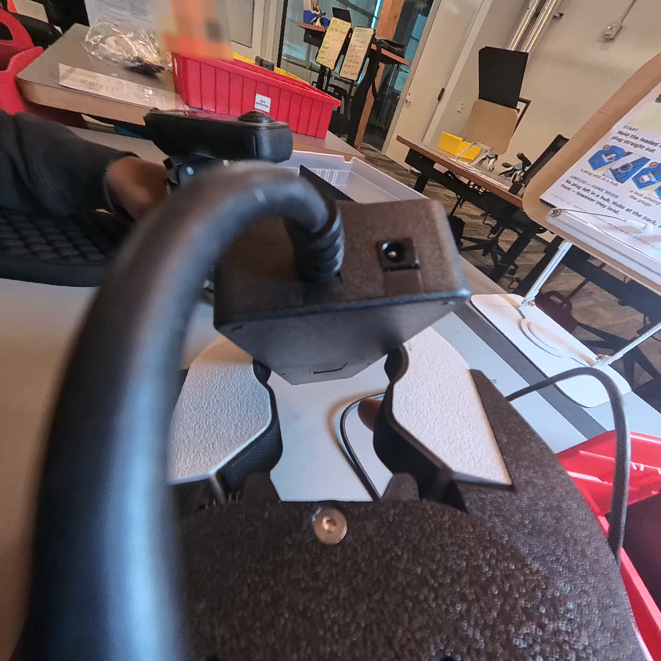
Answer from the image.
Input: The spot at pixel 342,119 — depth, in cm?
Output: 326.6 cm.
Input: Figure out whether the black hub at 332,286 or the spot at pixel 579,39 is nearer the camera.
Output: The black hub at 332,286.
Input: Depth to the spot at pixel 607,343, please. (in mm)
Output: 1901 mm.
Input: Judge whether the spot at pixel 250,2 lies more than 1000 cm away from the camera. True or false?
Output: False.
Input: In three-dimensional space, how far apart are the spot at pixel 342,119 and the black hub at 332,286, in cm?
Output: 405.7 cm.
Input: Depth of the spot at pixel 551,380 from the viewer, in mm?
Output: 302 mm.
